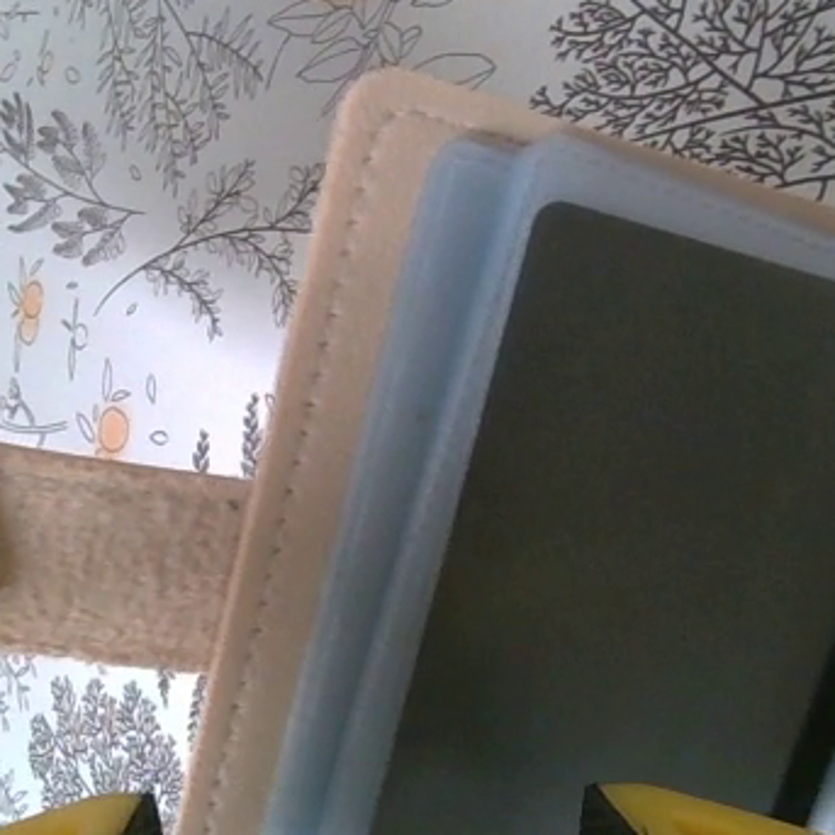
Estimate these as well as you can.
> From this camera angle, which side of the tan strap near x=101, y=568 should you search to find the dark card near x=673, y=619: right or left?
right
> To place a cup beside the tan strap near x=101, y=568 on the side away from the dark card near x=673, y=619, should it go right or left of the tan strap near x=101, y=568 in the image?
left
